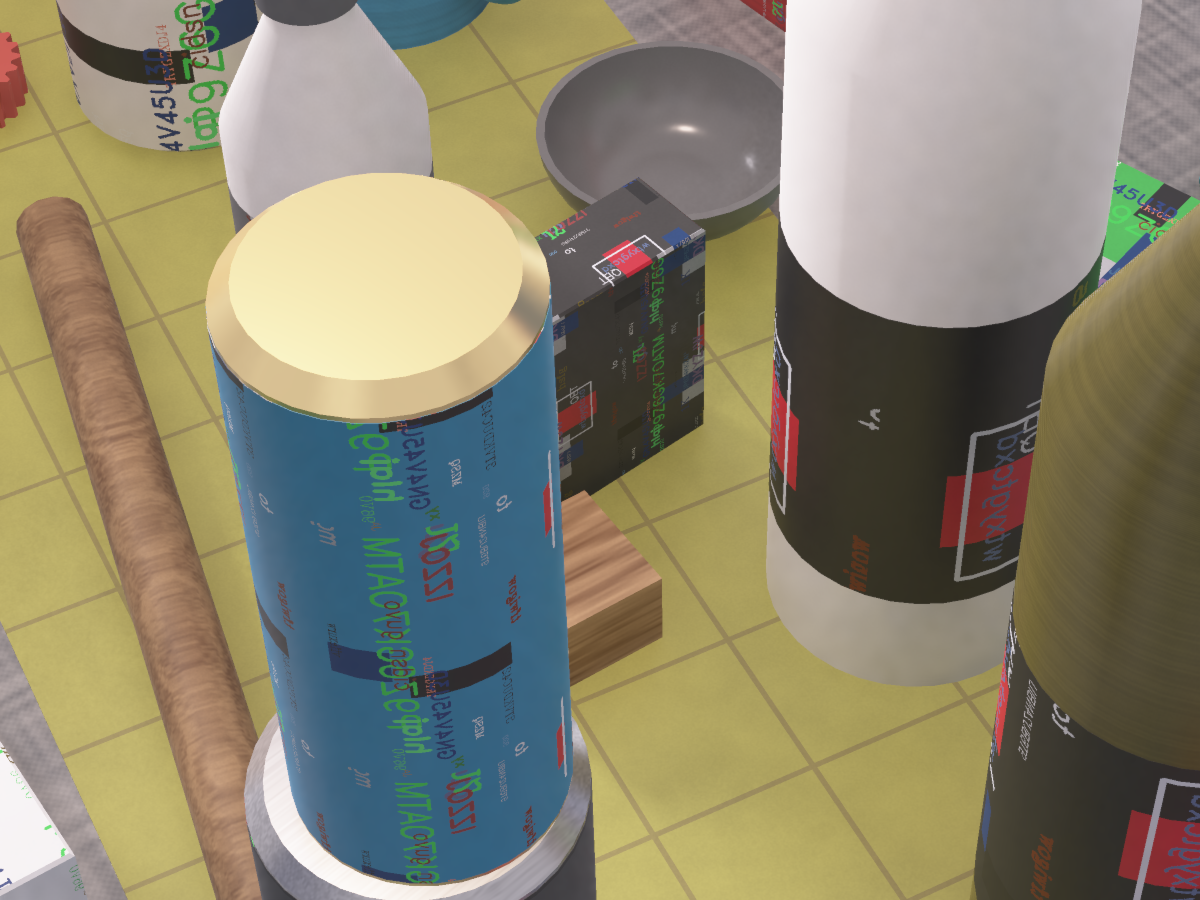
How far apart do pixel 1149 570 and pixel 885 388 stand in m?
0.168

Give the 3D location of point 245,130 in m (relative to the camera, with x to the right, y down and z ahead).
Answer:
(-0.101, -0.091, 0.798)

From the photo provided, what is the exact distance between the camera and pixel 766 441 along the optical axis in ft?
2.983

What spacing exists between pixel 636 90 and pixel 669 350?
0.519 ft

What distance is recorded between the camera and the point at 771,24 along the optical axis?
1050 millimetres

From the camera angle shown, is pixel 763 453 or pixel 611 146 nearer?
pixel 763 453

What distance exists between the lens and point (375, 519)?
0.430 metres

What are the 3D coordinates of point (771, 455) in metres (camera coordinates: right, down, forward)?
(0.051, 0.002, 0.826)

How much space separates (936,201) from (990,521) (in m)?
0.128

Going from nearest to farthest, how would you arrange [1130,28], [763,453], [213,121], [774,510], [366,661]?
[366,661]
[1130,28]
[774,510]
[763,453]
[213,121]

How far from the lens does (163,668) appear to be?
82.4cm

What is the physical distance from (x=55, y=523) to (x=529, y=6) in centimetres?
29.3

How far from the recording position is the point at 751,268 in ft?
3.157

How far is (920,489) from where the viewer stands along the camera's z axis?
775mm

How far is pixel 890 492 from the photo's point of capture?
778mm

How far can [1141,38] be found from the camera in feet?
3.411

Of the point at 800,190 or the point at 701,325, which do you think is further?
the point at 701,325

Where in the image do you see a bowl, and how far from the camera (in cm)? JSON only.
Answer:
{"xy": [668, 131], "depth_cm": 100.1}
